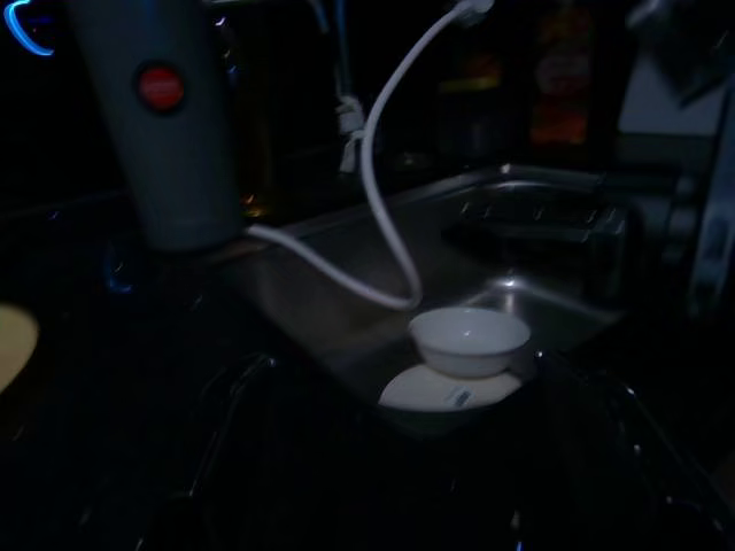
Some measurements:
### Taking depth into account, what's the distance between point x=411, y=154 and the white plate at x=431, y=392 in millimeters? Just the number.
369

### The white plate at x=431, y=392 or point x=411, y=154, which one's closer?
white plate at x=431, y=392

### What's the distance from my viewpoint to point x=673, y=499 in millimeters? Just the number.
66

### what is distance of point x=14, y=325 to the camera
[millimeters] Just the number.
321

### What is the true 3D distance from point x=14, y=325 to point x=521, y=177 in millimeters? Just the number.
675

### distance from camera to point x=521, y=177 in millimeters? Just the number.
744

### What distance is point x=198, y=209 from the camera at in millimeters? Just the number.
462

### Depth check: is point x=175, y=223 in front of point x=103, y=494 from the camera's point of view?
nope

